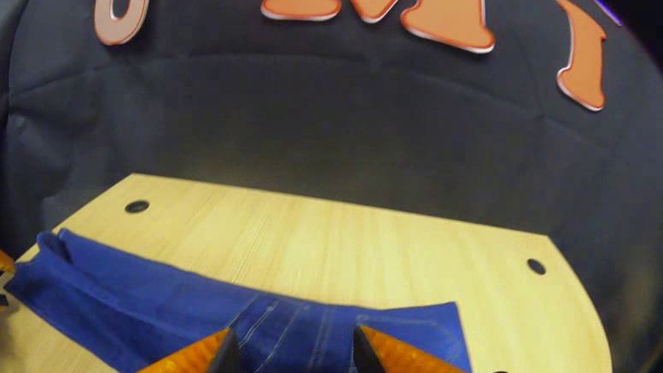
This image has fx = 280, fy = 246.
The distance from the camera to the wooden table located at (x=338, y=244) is 41.5 cm.
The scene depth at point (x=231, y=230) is 41.2 cm.
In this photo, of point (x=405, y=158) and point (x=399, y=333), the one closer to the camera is point (x=399, y=333).
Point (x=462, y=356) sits 22.3 cm from the camera.
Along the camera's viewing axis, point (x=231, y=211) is 46.6 cm out.
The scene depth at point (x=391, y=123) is 42.2 cm.
